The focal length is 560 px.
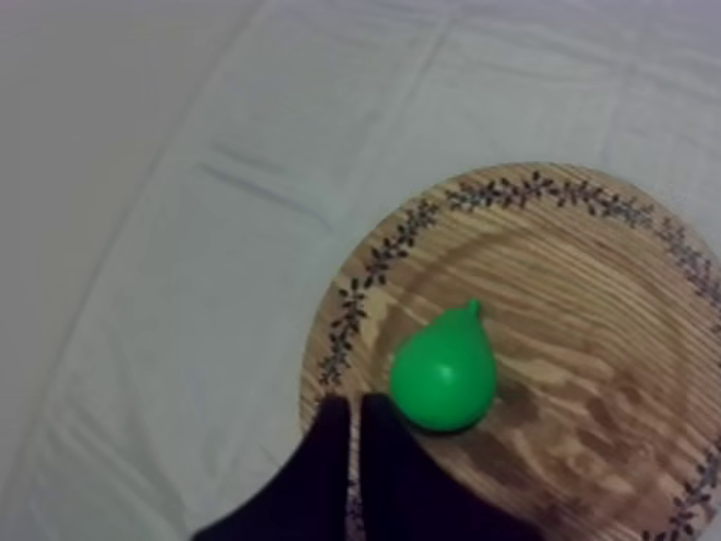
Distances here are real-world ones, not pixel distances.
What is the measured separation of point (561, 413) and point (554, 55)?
30.1 centimetres

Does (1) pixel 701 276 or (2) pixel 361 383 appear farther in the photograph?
(2) pixel 361 383

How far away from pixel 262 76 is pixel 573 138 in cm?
31.9

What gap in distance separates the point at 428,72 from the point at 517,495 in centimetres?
36.5

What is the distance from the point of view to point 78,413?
50.2cm

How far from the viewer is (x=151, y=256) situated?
0.524 m

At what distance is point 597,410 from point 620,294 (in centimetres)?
8.4

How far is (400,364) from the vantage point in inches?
14.05

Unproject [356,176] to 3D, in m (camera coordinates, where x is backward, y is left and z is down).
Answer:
(-0.482, 0.004, -0.082)

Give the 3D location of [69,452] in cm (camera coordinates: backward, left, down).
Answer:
(-49.5, 29.8, 18.8)

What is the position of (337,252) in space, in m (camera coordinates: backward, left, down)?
(-0.465, 0.019, -0.015)

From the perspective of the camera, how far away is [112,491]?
469 millimetres

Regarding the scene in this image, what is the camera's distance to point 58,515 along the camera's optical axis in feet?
1.579

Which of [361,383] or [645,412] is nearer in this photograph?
[645,412]

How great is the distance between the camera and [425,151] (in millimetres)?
464

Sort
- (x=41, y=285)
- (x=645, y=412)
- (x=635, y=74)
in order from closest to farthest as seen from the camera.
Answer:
(x=645, y=412)
(x=635, y=74)
(x=41, y=285)

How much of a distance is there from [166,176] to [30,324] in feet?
0.675

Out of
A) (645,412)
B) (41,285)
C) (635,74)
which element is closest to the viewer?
(645,412)

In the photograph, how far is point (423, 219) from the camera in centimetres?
43.3

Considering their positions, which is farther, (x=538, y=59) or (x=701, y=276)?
(x=538, y=59)

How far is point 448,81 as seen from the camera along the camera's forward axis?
47.5 centimetres

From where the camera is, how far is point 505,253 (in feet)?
1.325

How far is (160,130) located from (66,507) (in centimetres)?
40.9
